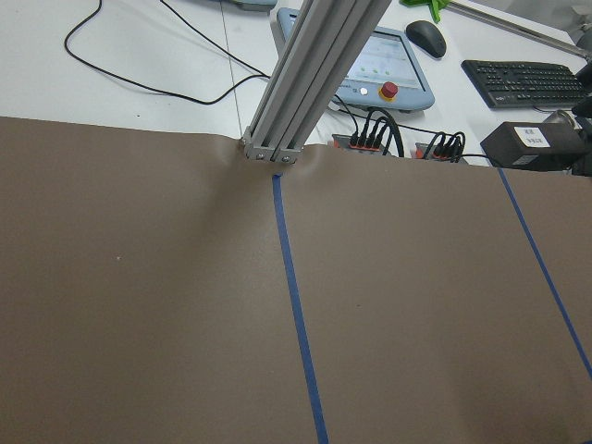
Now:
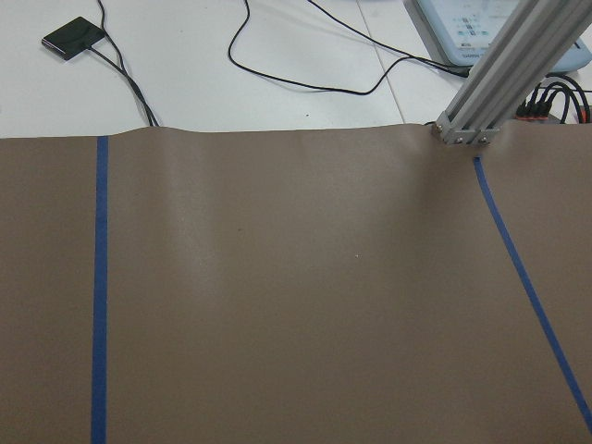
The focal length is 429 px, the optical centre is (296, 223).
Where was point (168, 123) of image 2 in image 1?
out of view
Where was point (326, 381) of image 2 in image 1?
[40, 384]
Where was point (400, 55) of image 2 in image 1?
[254, 72]
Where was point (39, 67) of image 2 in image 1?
out of view
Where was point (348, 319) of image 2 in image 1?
[86, 321]
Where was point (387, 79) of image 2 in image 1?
[234, 92]
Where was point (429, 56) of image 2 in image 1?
hidden
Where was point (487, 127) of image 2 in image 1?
[288, 146]
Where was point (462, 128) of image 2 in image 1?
[262, 144]
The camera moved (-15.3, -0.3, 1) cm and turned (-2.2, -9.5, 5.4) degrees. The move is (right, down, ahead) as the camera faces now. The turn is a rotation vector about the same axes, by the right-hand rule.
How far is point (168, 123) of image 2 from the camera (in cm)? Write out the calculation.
Same point in image 1: out of view, so can't triangulate
Depth ≈ 57.6 cm
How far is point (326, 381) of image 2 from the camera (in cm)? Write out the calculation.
Same point in image 1: (40, 384)
Lens distortion: small
Corrected for the turn = (40, 384) rotated by (2.2, 9.5, -5.4) degrees = (145, 372)
Parallax in x = 145 - 326 = -181 px
Pixels from centre = 145 - 296 = -151 px
Depth = (focal length * move right - pixels from centre * move ahead) / parallax = (429 * (-15.3) - (-151) * 1) / (-181) = (-6563.7 - (-151)) / (-181) = -6412.7 / (-181) = 35.4 cm
